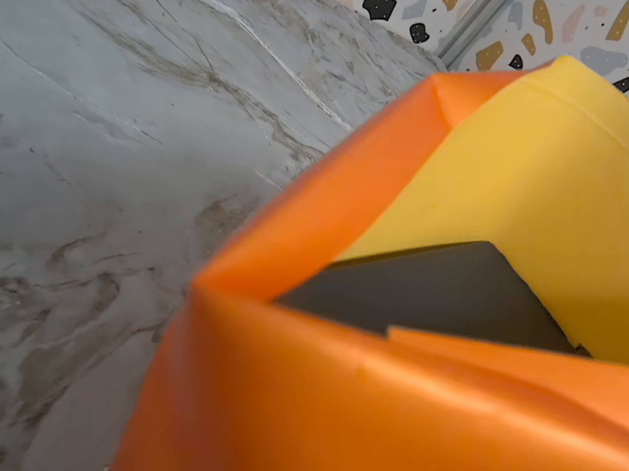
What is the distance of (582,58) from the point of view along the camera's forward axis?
677mm

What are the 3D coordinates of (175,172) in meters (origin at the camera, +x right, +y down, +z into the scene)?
(-0.078, -0.032, 0.300)

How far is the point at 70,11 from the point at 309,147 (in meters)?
0.169

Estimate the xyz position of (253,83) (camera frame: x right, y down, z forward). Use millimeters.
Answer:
(-45, -109, 404)

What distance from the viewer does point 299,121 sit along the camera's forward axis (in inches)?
16.31

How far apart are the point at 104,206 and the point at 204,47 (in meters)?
0.177

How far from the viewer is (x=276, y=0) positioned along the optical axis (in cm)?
51.4

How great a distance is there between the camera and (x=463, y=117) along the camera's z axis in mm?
117

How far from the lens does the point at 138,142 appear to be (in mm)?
297

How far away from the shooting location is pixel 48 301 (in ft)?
0.712

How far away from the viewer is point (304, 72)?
1.529 feet

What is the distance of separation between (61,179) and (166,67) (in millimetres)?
126

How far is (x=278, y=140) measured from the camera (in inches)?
14.97

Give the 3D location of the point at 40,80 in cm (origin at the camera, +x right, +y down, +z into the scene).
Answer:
(-13.8, -7.3, 28.2)

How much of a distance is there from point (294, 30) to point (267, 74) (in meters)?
0.105

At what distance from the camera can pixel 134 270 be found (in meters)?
0.247

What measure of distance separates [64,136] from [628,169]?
0.257 metres

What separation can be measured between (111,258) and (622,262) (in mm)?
218
